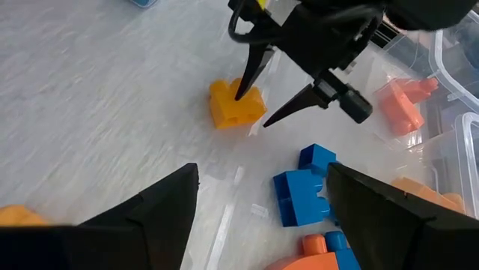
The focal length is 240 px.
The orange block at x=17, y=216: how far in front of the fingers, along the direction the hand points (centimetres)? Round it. roughly 6cm
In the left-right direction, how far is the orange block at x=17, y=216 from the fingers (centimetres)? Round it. 19cm left
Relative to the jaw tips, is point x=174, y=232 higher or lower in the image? lower
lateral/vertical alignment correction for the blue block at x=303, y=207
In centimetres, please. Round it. 7cm right and 12cm down
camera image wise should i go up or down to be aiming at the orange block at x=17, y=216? down
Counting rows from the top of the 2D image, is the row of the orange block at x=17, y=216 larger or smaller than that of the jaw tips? larger
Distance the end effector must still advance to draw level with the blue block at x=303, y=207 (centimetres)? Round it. roughly 14cm
